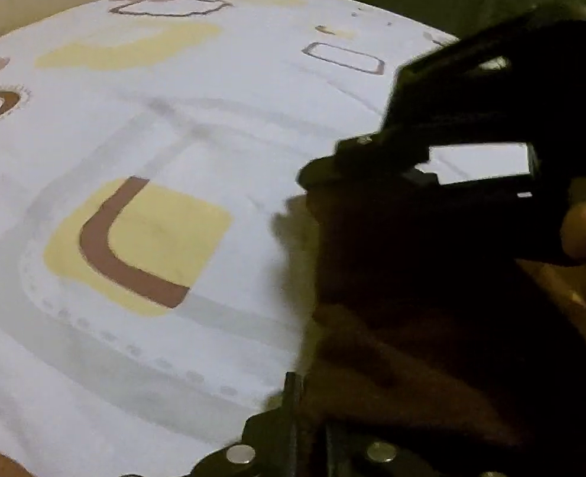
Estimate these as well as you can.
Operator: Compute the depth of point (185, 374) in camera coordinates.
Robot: Around 11.9 cm.
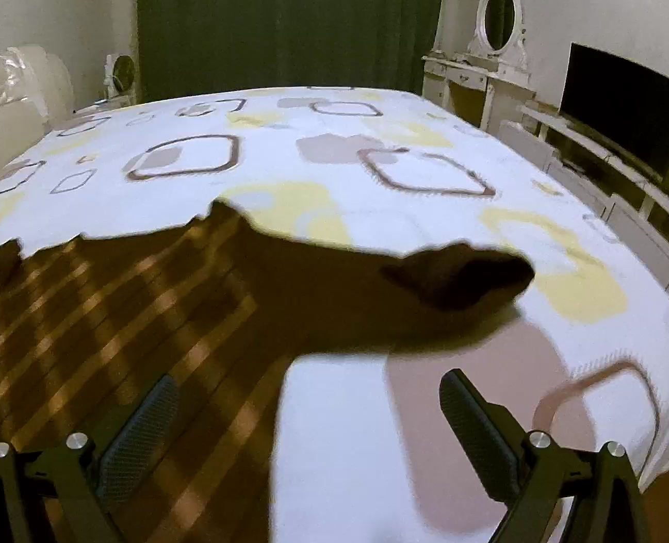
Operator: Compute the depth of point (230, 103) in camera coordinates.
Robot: Around 102.4 cm.
